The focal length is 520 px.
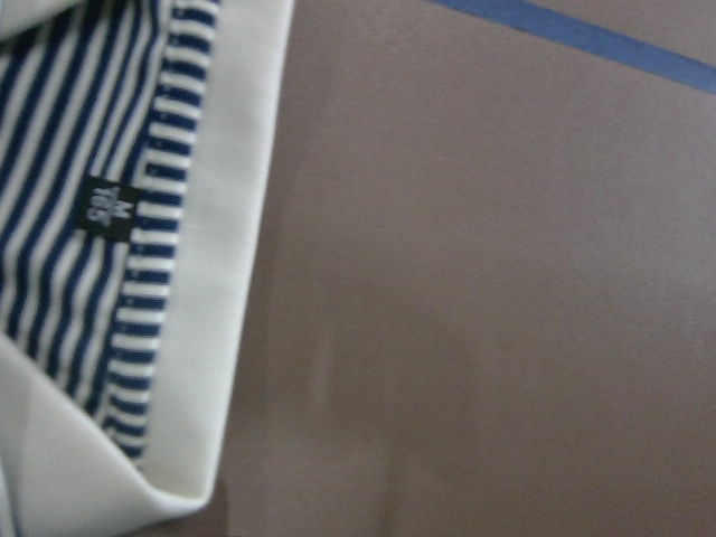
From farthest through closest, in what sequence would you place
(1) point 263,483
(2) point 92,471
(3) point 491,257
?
(3) point 491,257 → (1) point 263,483 → (2) point 92,471

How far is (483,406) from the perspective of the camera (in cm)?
17.5

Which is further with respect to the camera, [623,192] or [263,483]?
[623,192]

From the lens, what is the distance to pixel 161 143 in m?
0.132

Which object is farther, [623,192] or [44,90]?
[623,192]

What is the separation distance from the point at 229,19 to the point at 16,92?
0.055 m

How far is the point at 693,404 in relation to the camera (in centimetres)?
20.5

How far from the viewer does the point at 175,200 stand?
133 millimetres

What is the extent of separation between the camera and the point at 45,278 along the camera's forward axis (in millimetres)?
127

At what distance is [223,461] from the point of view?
0.490ft

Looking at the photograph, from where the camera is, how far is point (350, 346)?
16.0 centimetres

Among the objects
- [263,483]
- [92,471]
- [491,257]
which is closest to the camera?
[92,471]

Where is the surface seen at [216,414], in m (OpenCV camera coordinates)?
(-0.038, 0.039, 0.137)

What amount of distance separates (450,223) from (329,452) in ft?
0.269

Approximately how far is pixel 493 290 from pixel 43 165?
136 mm

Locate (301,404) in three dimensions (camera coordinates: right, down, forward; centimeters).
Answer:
(-1.7, 4.1, 15.6)

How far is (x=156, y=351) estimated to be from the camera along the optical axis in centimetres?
13.1

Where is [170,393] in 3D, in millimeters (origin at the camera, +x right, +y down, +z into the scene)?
(-48, 32, 132)

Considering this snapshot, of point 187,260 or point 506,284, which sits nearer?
point 187,260

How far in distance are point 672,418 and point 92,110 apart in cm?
22.6

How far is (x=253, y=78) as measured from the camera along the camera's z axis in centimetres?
13.7

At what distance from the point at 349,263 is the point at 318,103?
49 mm
